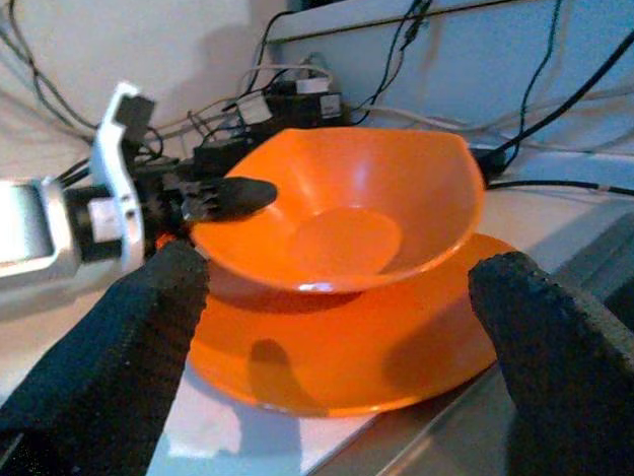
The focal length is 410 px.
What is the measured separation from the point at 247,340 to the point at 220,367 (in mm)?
30

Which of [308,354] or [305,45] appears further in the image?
[305,45]

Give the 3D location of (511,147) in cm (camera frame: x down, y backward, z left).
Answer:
(-9.7, -43.4, -21.0)

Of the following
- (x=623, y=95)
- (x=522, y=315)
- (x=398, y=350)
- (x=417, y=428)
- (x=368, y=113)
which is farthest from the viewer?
(x=368, y=113)

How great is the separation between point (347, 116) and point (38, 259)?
53.8 centimetres

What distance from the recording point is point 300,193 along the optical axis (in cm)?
34.7

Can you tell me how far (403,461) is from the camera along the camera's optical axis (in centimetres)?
17.0

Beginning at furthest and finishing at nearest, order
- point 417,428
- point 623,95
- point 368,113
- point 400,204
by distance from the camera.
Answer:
point 368,113, point 623,95, point 400,204, point 417,428

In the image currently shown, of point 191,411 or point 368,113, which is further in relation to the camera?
point 368,113

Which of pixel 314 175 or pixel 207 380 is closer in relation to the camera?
pixel 207 380

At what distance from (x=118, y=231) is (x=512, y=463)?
0.238 meters

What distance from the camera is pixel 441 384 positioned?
7.57 inches

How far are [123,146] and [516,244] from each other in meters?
0.315

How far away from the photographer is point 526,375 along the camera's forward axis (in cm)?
8.0

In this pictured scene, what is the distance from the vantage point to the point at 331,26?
64.5cm

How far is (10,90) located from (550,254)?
2.291ft

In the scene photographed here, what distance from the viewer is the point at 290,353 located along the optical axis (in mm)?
232

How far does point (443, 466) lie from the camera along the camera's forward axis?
0.548 ft

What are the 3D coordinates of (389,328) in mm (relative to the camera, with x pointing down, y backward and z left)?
(54, -244, -43)

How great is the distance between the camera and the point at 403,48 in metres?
0.506

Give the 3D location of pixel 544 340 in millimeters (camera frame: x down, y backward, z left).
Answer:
(19, -75, -42)

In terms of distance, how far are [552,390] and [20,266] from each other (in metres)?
0.246

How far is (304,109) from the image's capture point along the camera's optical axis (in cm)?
62.8
